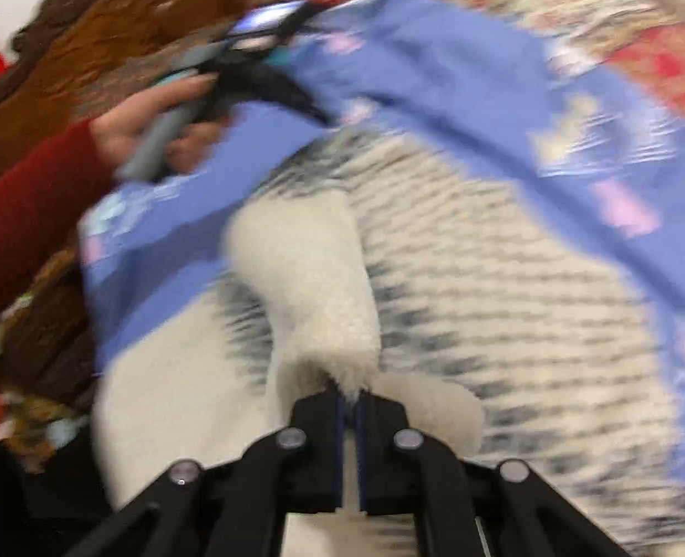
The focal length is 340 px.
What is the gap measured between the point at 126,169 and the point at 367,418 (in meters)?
0.257

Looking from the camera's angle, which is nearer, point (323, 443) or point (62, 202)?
point (323, 443)

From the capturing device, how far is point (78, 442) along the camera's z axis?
0.296m

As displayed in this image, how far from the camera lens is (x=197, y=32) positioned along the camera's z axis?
1.812 feet

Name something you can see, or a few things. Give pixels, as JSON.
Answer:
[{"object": "garment", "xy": [306, 285]}, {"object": "brown blanket", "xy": [107, 35]}]

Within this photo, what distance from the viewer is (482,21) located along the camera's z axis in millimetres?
376

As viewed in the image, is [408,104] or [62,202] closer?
[62,202]

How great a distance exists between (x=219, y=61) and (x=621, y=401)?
1.253 feet

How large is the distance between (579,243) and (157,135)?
0.411 m

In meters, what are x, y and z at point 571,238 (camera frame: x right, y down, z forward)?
(0.244, -0.046, 0.305)

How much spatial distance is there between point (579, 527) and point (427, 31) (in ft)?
1.955

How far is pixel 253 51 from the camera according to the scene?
21.9 centimetres

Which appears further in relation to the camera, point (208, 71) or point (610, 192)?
point (610, 192)

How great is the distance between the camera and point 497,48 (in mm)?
365

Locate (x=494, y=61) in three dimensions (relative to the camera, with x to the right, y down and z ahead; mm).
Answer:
(208, -302, 370)

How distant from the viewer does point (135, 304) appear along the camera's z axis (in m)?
0.391

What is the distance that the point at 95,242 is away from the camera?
0.493 meters

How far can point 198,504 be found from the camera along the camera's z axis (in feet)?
0.195
